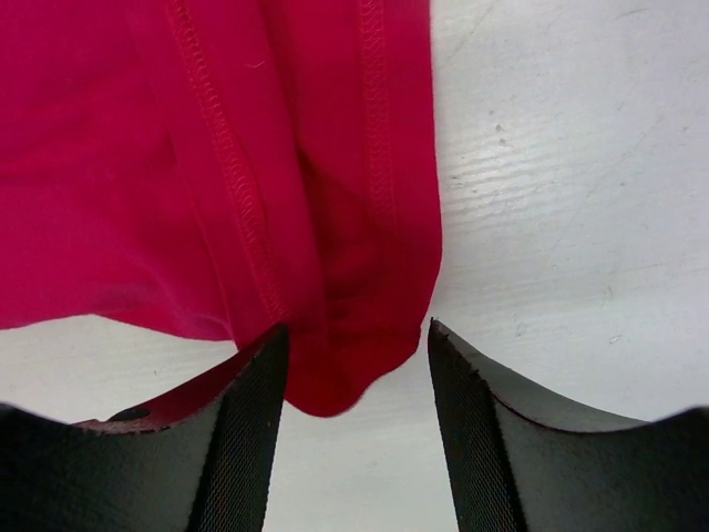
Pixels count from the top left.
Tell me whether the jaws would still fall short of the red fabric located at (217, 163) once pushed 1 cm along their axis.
Yes.
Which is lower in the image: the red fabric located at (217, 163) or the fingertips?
The fingertips.
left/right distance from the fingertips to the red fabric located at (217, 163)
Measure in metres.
0.044 m to the left.
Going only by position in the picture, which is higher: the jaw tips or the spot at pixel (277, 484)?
The jaw tips.
